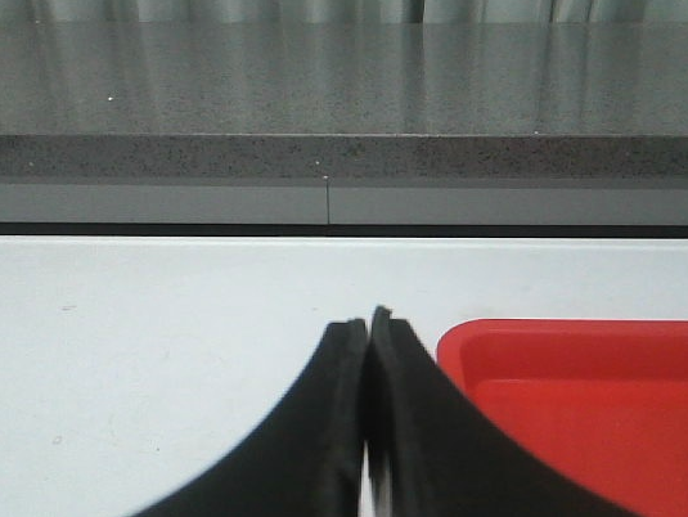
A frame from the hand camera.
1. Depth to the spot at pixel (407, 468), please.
Approximately 74mm.
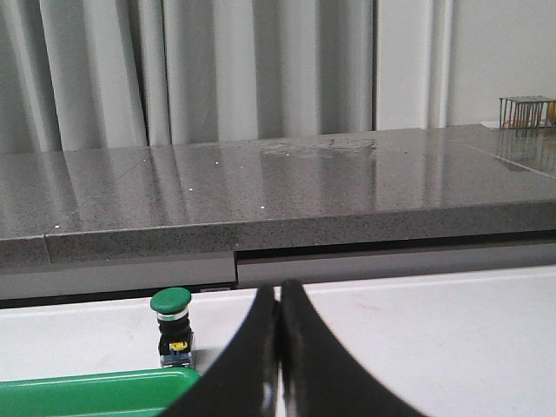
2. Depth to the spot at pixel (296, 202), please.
Approximately 588mm.
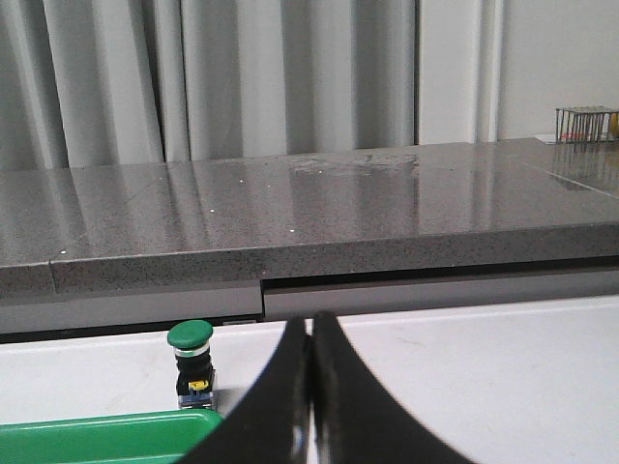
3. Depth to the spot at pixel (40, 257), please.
Approximately 537mm.
